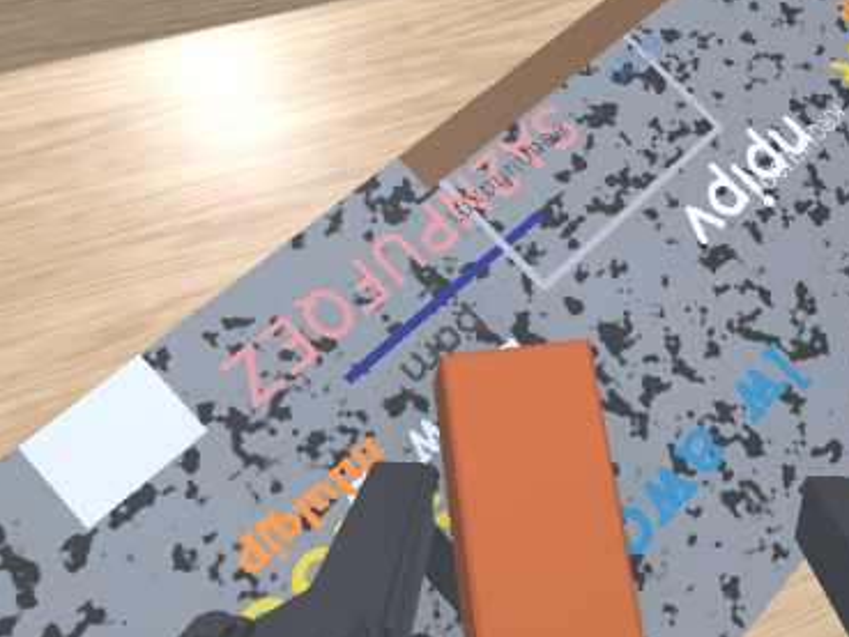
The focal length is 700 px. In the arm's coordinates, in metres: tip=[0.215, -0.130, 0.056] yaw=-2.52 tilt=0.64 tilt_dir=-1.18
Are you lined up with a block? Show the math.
Block: pixel (537, 534)
Where the gripper would land if it went straight down: (544, 503)
Gap right in the image ≈ -0.002 m
Gap up in the image ≈ -0.008 m
Image right, in the arm's axes = (cos(yaw), sin(yaw)) = (cos(-2.52), sin(-2.52)) = (-0.813, -0.582)
Image up, in the arm's axes = (-sin(yaw), cos(yaw)) = (0.582, -0.813)
Move = gap right × image right + gap up × image up = -0.002 × (-0.813, -0.582) + (-0.008) × (0.582, -0.813) = (-0.003, 0.008) m
New position = tip + move = (0.215, -0.130) + (-0.003, 0.008) = (0.212, -0.122) m
Length of the move = √((-0.003)² + 0.008²) = 0.009 m
Lined up (within 0.02 m)? 0.009 < 0.02, so yes
